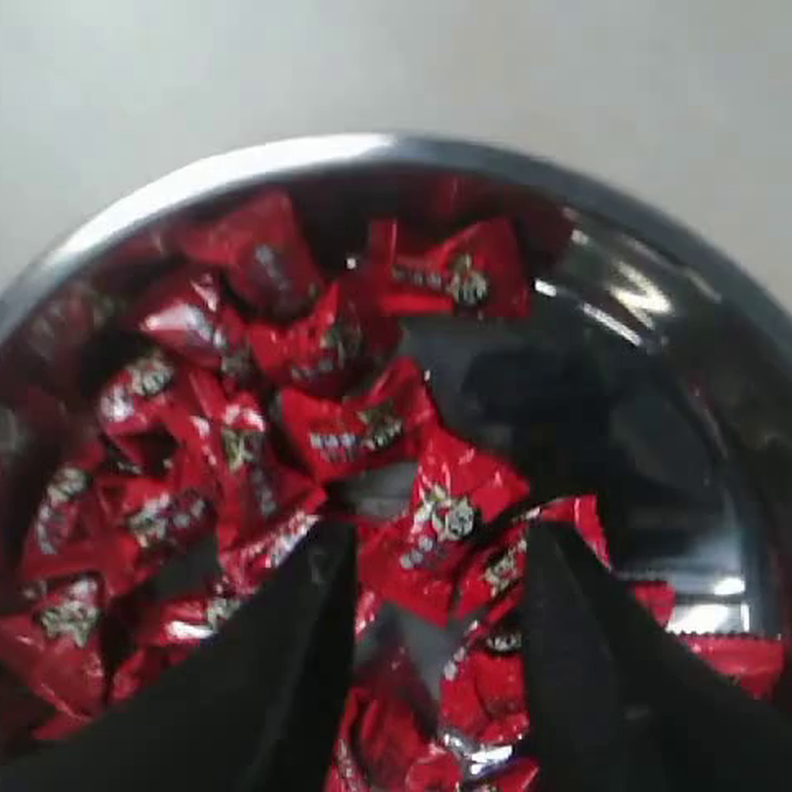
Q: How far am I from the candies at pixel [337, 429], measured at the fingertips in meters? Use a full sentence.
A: The distance from the fingertips to the candies at pixel [337, 429] is 0.082 metres.
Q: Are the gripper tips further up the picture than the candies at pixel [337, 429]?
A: No.
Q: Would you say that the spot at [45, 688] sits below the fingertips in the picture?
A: Yes.
